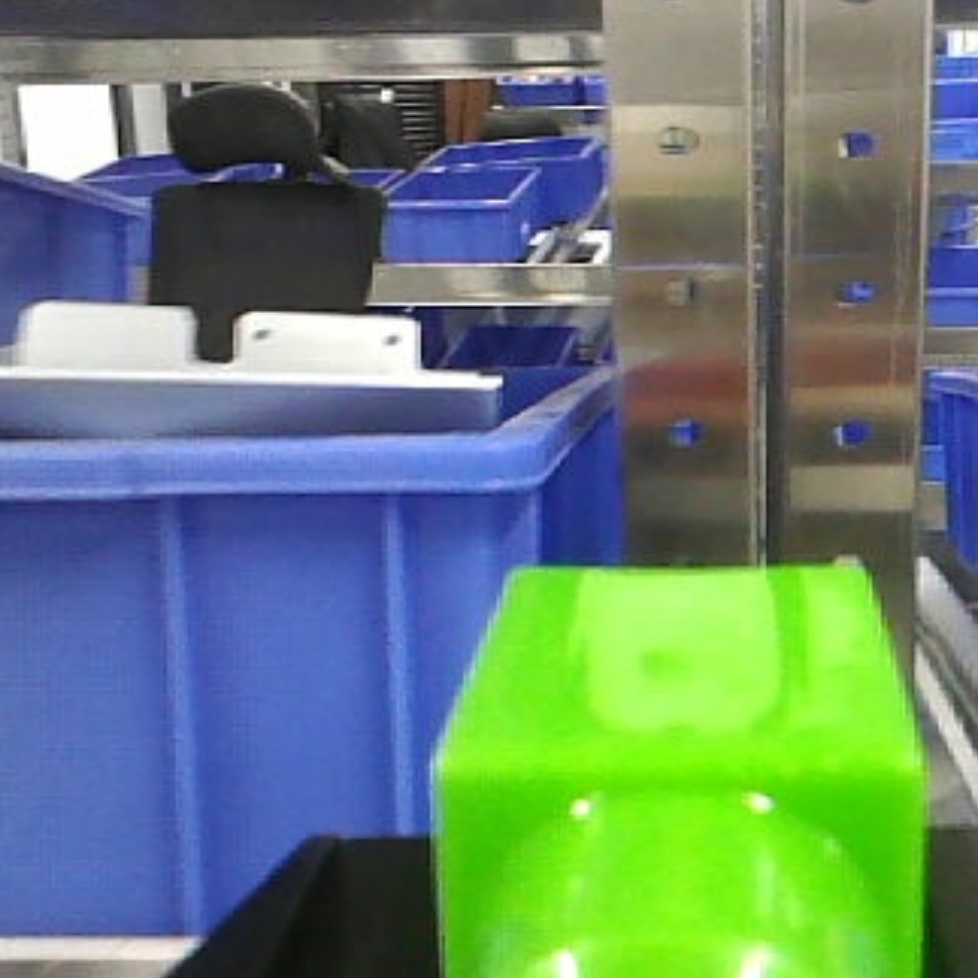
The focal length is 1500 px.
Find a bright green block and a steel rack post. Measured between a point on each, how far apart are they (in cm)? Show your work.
Bright green block: at (676, 879), depth ≈ 8.2 cm
Steel rack post: at (770, 210), depth ≈ 51.1 cm
Gap in the image plane ≈ 12.7 cm
Depth gap = 51.1 − 8.2 = 42.9 cm
Total distance = √(gap in the image plane² + depth gap²) = √(12.7² + 42.9²) = 44.7 cm
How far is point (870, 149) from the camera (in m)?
0.492
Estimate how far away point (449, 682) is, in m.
0.439
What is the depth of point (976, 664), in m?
0.896
